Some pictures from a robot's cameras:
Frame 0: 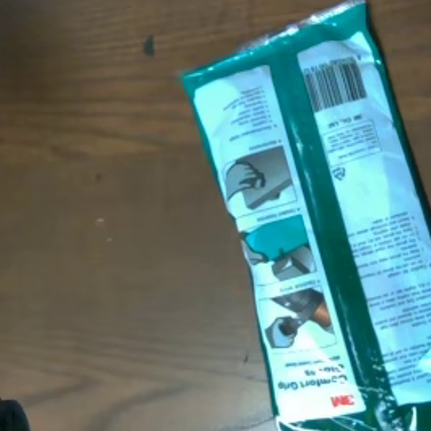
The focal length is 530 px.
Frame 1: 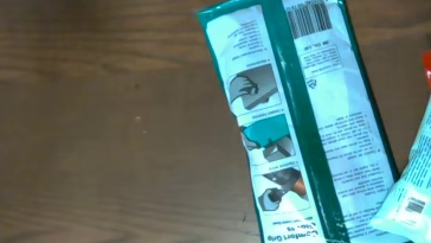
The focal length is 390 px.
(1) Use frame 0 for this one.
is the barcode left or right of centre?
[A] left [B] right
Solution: [B]
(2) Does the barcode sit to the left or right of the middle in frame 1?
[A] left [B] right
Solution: [B]
